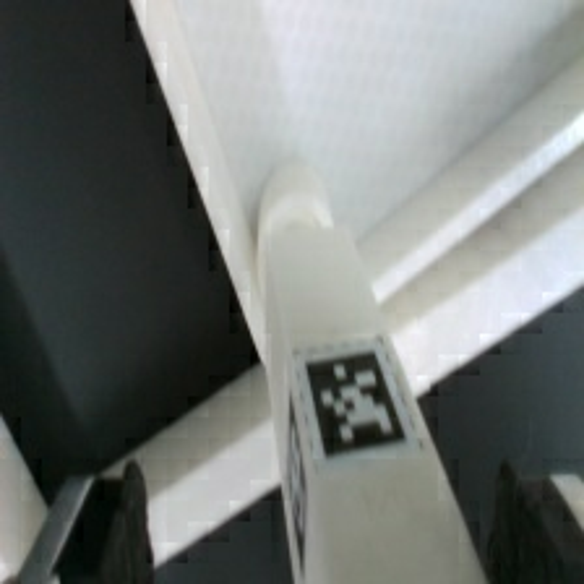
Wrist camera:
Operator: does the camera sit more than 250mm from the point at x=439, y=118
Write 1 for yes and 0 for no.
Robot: 0
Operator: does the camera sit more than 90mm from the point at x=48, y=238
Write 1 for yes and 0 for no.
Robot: 1
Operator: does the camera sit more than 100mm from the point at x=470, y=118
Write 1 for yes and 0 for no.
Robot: 1
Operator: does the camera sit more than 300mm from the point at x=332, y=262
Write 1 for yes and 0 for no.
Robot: 0
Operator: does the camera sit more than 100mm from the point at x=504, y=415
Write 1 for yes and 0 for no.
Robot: 1
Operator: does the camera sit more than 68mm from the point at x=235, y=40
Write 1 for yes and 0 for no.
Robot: 1
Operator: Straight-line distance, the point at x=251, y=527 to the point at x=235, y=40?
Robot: 151mm
